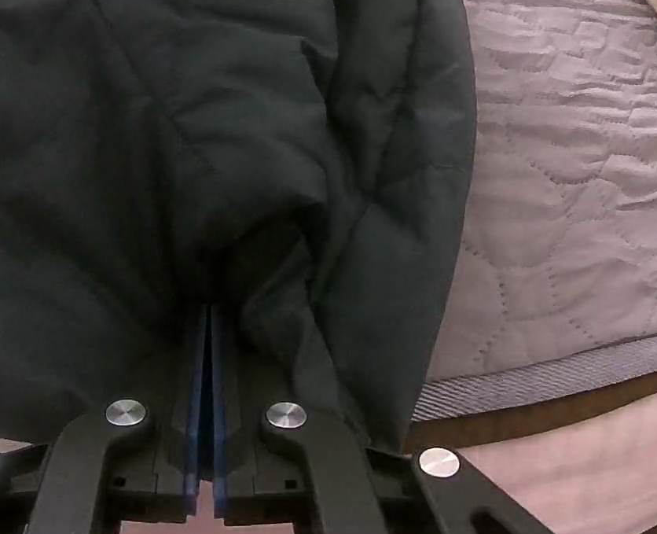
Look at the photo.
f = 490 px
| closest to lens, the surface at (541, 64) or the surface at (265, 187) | the surface at (265, 187) |
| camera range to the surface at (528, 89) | 192 mm |
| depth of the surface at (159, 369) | 88 mm |
